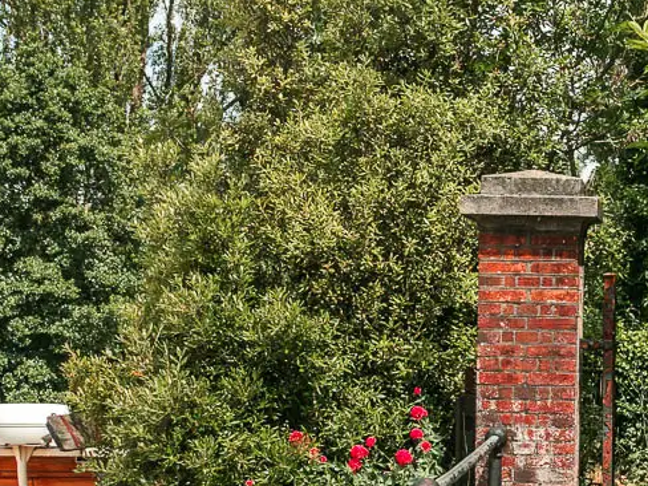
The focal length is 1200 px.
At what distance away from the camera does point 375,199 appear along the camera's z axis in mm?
8398

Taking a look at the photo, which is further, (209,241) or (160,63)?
(160,63)

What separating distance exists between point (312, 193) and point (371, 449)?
196cm

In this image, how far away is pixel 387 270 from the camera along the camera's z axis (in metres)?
8.25

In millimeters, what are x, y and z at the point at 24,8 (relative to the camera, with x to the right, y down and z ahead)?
(-6667, -5218, 27733)

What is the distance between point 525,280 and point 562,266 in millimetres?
214

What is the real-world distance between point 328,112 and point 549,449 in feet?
14.7

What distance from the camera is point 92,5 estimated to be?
2760cm

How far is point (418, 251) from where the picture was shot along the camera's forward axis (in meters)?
8.36

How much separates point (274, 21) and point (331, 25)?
1105 mm

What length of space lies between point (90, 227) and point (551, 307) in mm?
19681

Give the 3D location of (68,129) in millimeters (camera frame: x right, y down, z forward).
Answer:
(-5162, -2284, 24948)

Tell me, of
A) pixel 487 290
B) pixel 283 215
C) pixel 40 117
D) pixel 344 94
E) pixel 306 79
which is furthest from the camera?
pixel 40 117

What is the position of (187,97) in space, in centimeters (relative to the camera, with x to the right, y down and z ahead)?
(-279, -298, 2525)

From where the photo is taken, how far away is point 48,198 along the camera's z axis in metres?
25.0

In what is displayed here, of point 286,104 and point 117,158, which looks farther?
point 117,158

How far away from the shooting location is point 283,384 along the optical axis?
7.77 meters

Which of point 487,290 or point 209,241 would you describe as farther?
point 209,241

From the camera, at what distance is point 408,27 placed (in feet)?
38.7

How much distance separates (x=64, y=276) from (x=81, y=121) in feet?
10.7

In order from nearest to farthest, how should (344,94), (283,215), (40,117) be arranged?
(283,215)
(344,94)
(40,117)

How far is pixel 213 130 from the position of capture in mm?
14255

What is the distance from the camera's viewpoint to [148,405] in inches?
297
